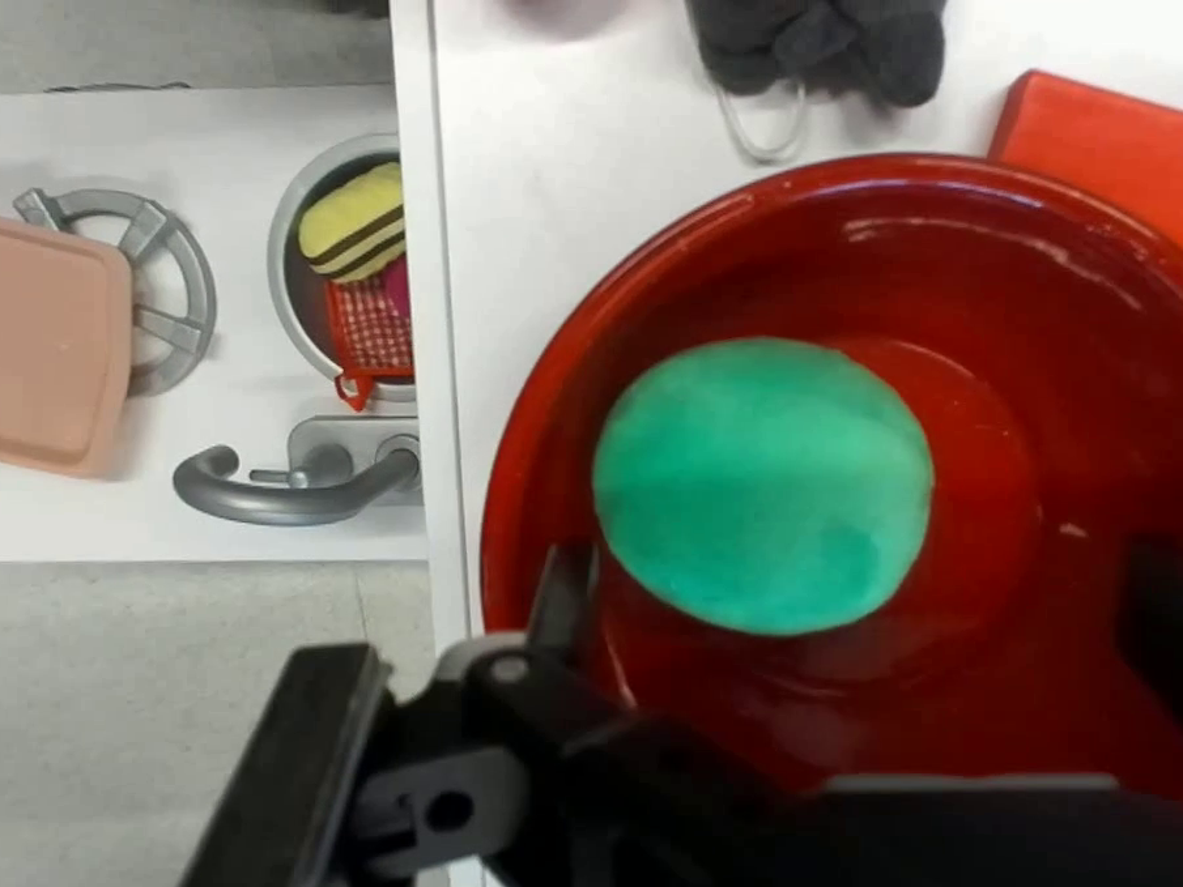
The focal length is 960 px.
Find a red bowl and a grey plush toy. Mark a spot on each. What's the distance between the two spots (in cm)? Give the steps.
Red bowl: at (1072, 357), depth ≈ 20.4 cm
Grey plush toy: at (868, 43), depth ≈ 19.9 cm
Difference across the image ≈ 7.8 cm
Depth difference = 20.4 - 19.9 = 0.5 cm
Distance = √(difference across the image² + depth difference²) = √(7.8² + 0.5²) = 7.8 cm
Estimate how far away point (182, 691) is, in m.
1.149
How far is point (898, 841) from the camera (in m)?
0.084
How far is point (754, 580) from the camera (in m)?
0.185
